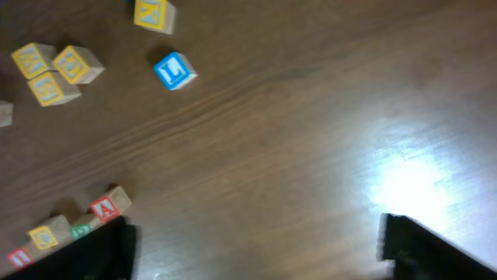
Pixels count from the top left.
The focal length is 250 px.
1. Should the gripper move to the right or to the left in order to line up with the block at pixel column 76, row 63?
left
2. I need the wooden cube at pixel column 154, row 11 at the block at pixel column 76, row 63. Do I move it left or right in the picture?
left
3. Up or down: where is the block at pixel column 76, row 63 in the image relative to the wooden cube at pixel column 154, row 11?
down
